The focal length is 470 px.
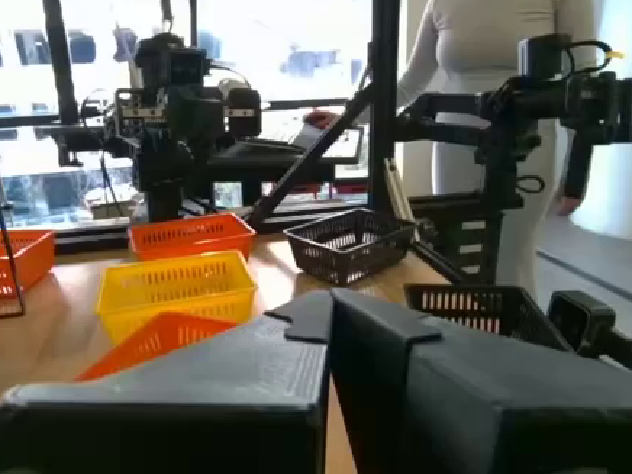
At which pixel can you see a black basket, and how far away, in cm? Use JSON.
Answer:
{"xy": [490, 308], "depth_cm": 46.8}

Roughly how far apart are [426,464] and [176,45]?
25.95 inches

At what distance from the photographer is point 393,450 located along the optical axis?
0.074 metres

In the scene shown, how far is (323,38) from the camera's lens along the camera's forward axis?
315.9 centimetres

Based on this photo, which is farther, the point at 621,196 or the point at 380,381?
the point at 621,196

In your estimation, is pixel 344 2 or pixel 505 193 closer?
pixel 505 193

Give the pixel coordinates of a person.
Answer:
(500, 54)

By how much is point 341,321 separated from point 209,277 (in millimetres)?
484

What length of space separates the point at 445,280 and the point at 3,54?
3.388 m

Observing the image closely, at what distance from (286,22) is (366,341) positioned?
10.770 feet

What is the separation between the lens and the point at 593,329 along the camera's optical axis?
1.339 ft

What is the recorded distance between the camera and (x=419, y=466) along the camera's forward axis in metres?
0.065

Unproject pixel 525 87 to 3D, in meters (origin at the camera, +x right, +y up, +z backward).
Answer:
(0.311, 0.222, -0.713)

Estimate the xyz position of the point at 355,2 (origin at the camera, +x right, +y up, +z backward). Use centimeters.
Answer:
(26.2, 156.7, -312.7)

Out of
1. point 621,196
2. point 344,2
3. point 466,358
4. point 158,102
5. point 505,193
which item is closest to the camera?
point 466,358

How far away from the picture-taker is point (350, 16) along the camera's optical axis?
3154mm

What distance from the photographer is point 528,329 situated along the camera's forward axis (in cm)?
43.3

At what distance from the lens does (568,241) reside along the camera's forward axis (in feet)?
9.301

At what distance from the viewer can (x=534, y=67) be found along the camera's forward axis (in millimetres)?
706
